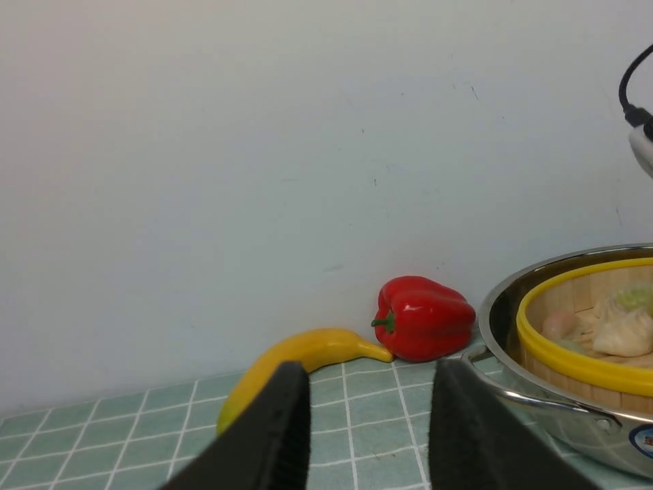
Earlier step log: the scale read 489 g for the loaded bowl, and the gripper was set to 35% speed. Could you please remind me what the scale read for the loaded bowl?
The scale read 489 g for the loaded bowl.
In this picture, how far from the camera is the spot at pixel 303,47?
About 53.3 cm from the camera.
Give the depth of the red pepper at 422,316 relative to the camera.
It's roughly 56.3 cm from the lens.
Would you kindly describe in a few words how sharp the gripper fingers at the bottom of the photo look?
Blurry and out of focus
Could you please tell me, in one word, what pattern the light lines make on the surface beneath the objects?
Grid
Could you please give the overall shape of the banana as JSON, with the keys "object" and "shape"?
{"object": "banana", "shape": "curved"}
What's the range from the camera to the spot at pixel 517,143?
57.4 cm from the camera.
